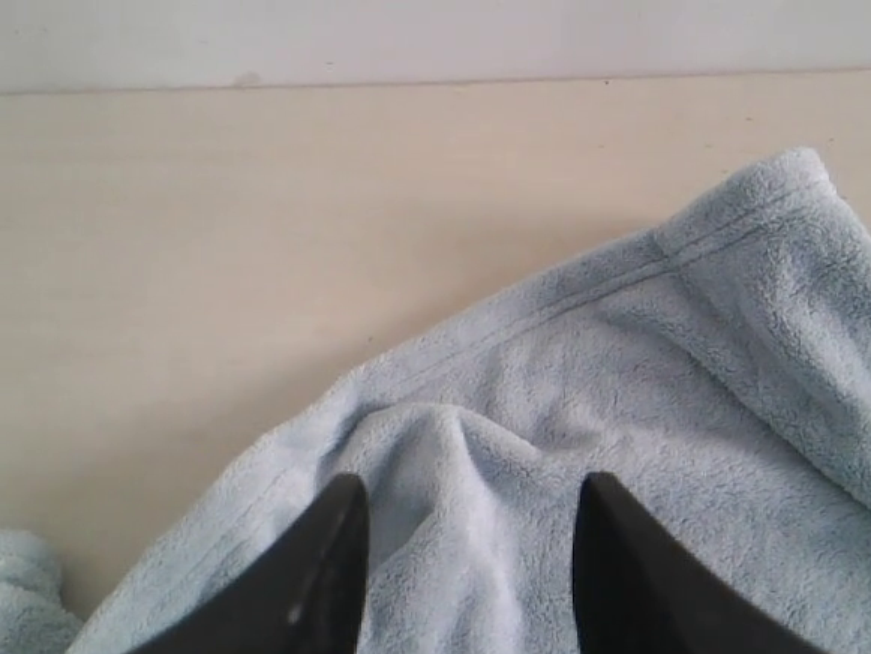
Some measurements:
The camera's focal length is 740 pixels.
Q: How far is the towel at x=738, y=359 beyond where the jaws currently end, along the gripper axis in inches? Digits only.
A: 7.0
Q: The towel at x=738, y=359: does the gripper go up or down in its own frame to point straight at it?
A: down
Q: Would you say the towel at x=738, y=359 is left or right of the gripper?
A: right
